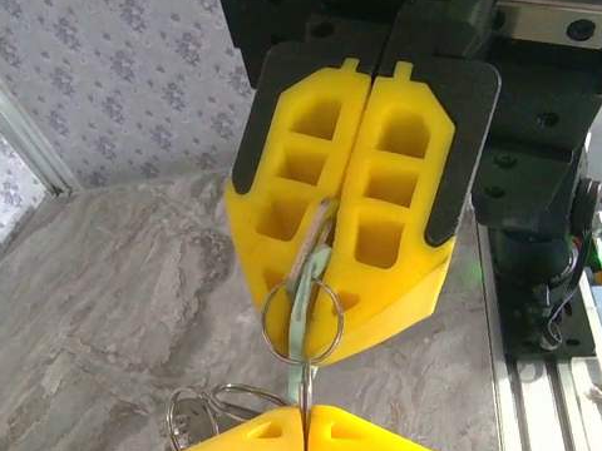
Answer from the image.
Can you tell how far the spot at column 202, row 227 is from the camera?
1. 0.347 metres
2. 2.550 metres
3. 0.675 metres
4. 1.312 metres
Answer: 3
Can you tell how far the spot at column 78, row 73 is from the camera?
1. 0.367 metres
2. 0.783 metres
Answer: 2
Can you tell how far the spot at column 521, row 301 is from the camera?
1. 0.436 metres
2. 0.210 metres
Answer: 1
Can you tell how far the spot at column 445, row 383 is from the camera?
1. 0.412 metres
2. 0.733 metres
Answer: 1
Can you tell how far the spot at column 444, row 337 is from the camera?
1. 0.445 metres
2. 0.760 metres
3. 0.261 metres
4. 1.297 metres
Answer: 1
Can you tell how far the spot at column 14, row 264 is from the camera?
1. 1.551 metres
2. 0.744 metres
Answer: 2
